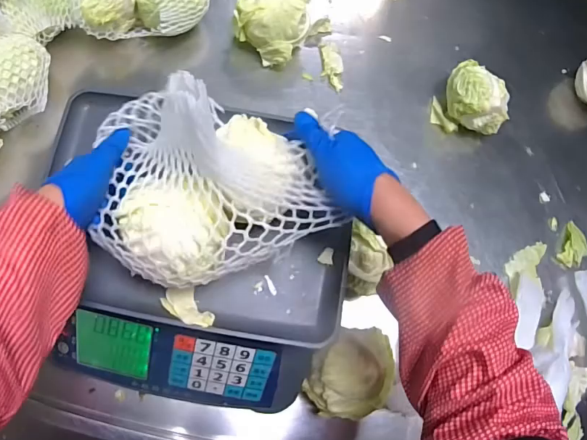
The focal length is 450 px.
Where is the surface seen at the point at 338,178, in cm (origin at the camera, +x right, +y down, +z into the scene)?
(3.8, -3.4, 37.2)

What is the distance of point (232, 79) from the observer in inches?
25.77

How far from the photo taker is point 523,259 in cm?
62.2

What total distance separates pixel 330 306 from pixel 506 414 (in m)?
0.217

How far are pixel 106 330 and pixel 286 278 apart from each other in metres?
0.205

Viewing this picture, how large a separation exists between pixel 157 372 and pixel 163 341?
0.050 meters

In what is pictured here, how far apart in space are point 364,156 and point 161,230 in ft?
0.595

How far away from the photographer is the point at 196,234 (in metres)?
0.352

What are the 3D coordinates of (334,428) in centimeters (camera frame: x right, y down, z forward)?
(6.5, 26.9, 53.6)

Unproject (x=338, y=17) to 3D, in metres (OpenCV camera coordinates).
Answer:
(0.091, -0.342, 0.709)

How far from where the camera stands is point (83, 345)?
17.81 inches

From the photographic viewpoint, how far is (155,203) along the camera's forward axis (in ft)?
1.139

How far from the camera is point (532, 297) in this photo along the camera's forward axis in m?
0.579

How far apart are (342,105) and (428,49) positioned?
0.218m

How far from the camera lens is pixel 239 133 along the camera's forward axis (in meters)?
0.388

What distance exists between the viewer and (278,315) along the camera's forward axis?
1.458 feet

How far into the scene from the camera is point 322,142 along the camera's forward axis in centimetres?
38.2
